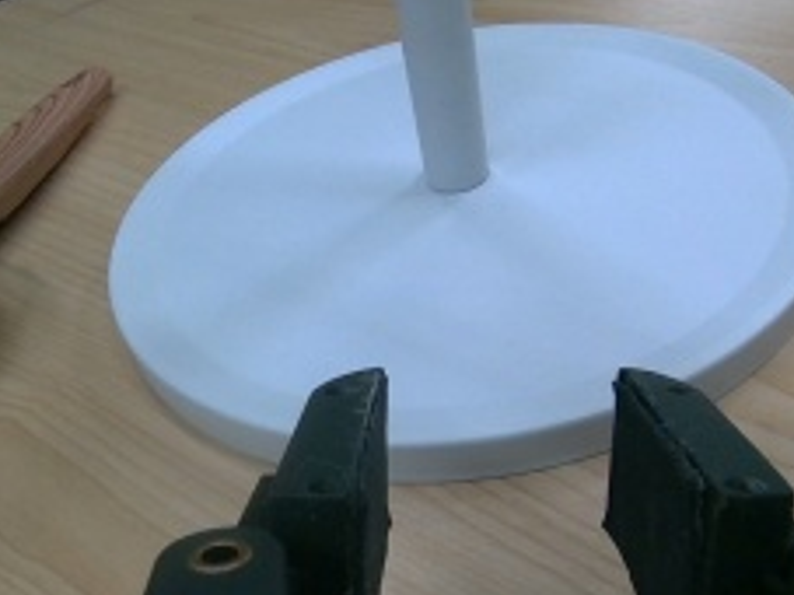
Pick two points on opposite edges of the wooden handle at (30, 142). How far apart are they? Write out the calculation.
Physical span ≈ 2.0 cm
Endpoints: (15, 127), (55, 167)
Span in pixels = √((55 - 15)² + (167 - 127)²) = 57 px
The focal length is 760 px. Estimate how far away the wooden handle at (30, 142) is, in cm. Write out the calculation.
Distance from the camera = focal length · physical span / span in pixels = 760 · 2.0 / 57 = 26.7 cm
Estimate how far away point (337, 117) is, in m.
0.261
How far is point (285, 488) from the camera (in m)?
0.074
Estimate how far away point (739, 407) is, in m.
0.165
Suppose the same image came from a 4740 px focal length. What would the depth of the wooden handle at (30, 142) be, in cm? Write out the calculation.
Distance from the camera = focal length · physical span / span in pixels = 4740 · 2.0 / 57 = 166.3 cm
